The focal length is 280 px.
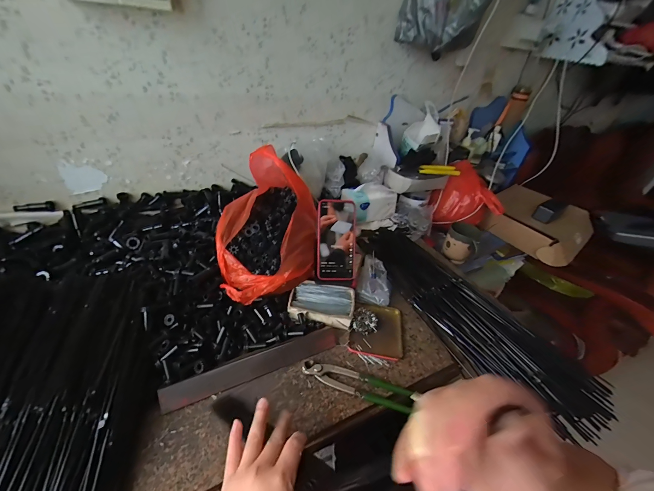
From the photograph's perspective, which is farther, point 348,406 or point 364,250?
point 364,250

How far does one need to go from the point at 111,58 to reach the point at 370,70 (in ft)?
2.08

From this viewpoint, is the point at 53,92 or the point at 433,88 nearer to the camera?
the point at 53,92

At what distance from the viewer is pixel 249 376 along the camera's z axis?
46.8 centimetres

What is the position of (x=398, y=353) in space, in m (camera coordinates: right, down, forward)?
(0.135, 0.203, 0.530)

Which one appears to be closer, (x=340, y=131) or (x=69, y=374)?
(x=69, y=374)

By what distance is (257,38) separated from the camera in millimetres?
658

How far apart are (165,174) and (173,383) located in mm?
536

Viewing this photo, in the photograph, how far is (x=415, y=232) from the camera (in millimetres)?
862

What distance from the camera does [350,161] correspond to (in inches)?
37.18

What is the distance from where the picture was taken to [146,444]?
0.38m

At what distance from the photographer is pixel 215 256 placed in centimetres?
58.0

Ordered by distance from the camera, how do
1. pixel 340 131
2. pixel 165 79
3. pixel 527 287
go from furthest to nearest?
pixel 527 287 → pixel 340 131 → pixel 165 79

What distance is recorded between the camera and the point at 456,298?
0.59 meters

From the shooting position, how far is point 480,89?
1060mm

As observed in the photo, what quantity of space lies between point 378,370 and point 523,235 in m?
0.75

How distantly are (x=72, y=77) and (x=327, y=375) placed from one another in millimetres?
745

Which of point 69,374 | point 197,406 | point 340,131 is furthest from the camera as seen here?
point 340,131

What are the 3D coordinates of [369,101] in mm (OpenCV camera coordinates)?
(135, -452, 889)

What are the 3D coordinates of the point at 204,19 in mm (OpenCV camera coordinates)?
(-260, -477, 599)

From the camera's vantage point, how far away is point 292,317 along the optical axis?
554 mm

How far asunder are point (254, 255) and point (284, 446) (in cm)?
35.2

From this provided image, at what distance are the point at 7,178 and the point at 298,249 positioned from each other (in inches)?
25.08
